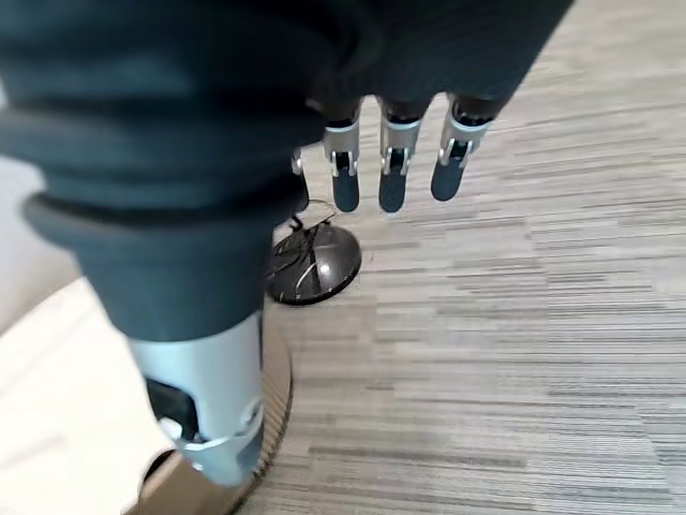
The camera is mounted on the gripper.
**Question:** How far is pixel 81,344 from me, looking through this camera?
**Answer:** Roughly 67.7 cm.

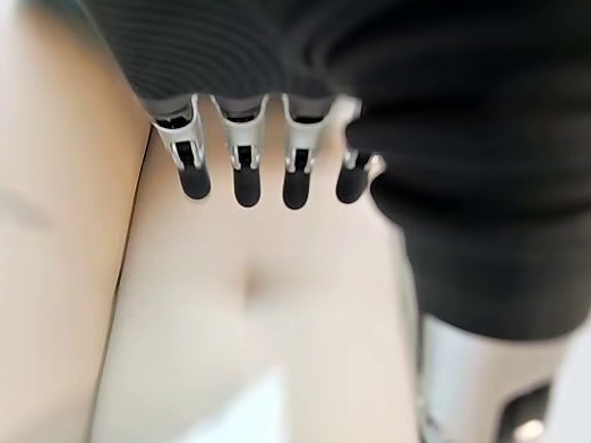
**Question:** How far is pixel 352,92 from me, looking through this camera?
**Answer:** Roughly 6.7 cm.

